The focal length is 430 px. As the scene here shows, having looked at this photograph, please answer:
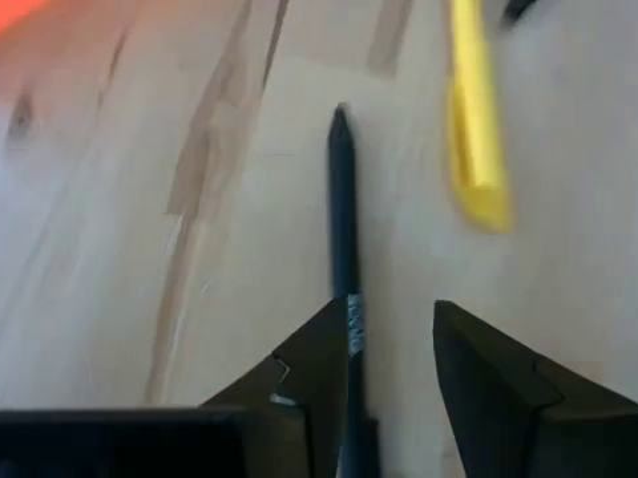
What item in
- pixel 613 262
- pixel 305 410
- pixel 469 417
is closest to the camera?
pixel 305 410

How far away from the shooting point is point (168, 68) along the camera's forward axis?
0.508ft

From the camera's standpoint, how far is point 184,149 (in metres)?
0.152

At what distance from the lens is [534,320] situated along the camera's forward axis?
0.133 meters

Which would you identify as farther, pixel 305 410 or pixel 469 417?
pixel 469 417

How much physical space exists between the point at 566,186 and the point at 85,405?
0.583 ft

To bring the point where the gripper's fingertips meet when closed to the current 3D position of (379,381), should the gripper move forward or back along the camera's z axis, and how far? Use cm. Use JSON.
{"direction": "forward", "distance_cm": 3.0}

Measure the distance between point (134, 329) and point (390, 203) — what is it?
0.096 metres

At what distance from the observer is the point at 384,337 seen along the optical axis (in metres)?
0.139

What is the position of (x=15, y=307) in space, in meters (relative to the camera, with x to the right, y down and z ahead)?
(-0.106, 0.024, 0.158)

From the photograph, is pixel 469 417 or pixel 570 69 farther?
pixel 570 69

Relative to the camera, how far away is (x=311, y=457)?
6.0cm

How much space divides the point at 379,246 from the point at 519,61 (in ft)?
0.256

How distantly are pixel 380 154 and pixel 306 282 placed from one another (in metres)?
0.049

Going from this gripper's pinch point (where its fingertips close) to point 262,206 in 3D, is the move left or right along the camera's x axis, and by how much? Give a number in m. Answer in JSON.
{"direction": "left", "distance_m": 0.037}

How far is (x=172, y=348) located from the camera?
0.148 metres

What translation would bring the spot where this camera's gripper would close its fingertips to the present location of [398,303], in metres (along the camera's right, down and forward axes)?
(0.007, 0.001, 0.031)

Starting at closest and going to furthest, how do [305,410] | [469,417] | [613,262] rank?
[305,410], [469,417], [613,262]

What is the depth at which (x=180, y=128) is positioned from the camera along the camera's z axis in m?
0.153

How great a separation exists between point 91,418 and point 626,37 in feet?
0.582

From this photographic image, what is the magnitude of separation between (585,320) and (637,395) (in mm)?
28

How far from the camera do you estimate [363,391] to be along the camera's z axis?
0.138m

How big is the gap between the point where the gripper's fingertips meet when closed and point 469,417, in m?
0.035

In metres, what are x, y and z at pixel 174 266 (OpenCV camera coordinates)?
(-0.049, 0.009, 0.150)

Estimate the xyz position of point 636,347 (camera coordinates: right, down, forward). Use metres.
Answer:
(0.101, 0.035, 0.129)

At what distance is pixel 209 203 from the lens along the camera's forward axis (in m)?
0.150

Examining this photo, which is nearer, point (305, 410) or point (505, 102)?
point (305, 410)
